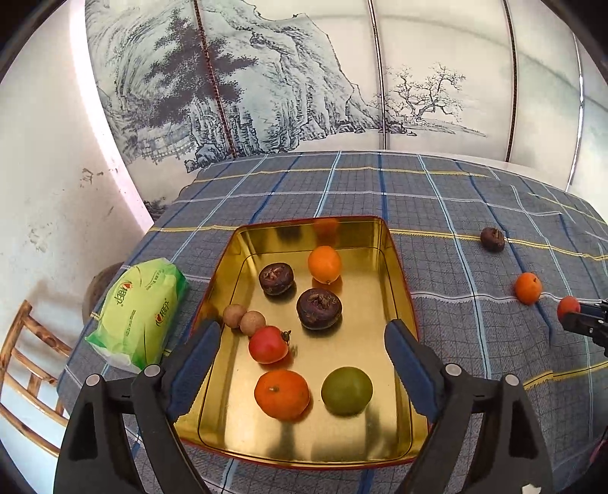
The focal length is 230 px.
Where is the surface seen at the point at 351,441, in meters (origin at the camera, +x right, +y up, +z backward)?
(0.037, -0.139, -0.135)

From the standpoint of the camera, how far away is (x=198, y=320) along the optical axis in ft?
0.600

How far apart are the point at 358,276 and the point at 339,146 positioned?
1.863 feet

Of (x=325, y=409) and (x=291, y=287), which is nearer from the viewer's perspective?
(x=325, y=409)

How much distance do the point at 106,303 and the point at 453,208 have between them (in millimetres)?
500

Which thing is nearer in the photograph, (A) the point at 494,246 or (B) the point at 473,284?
(B) the point at 473,284

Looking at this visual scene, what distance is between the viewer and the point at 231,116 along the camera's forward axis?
2.004 feet

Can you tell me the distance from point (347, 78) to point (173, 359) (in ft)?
2.419

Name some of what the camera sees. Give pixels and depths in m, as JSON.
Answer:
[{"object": "rectangular tin tray", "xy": [395, 266], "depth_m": 0.206}, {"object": "plaid-covered counter", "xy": [456, 198], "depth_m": 0.345}]

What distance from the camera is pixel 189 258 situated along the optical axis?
0.324 meters

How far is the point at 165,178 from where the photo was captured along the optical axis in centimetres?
75.6

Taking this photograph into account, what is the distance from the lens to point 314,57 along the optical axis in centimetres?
47.8

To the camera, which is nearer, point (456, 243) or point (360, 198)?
point (456, 243)

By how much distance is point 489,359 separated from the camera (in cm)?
15.2

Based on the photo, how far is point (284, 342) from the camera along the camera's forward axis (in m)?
0.187

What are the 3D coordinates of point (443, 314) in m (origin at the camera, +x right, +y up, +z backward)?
(0.141, -0.057, -0.199)

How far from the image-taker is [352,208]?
13.99 inches

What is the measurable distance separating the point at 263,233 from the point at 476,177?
1.543ft
